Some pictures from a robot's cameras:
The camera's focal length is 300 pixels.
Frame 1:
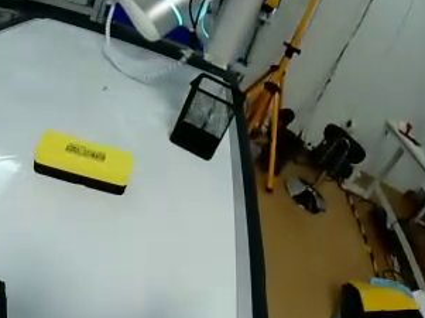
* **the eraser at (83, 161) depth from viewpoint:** 31.2 centimeters
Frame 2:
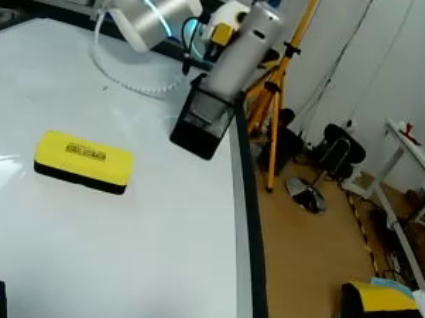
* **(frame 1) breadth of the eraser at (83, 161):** 4.6 centimeters
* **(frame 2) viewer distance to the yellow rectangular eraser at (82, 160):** 31.3 centimeters
